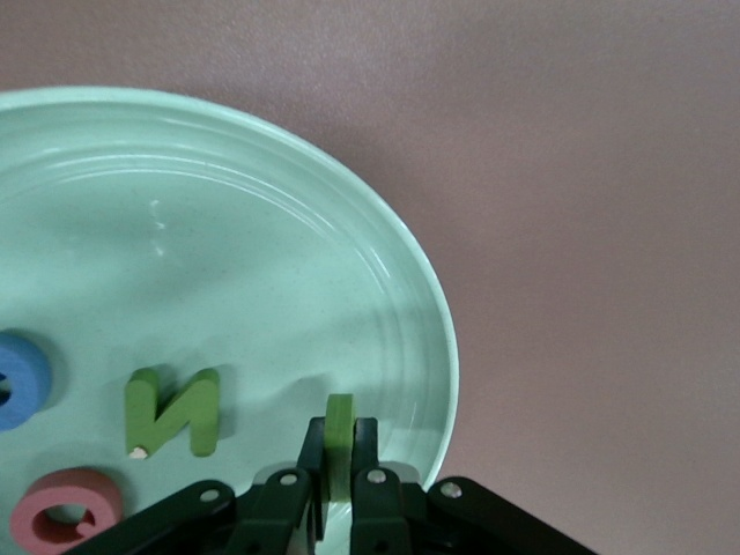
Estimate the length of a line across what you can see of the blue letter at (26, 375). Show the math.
True size ≈ 2.6 cm
Opposite edges: (26, 339), (26, 420)
Size in pixels = 420 - 339 = 81 px
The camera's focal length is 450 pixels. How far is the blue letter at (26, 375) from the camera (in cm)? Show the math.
Distance from the camera = focal length × true size / size in pixels = 450 × 2.6 / 81 = 14.4 cm
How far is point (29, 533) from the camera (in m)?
0.152
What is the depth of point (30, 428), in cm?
14.7
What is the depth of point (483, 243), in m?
0.172
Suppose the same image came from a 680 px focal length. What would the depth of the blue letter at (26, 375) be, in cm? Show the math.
Distance from the camera = focal length × true size / size in pixels = 680 × 2.6 / 81 = 21.8 cm
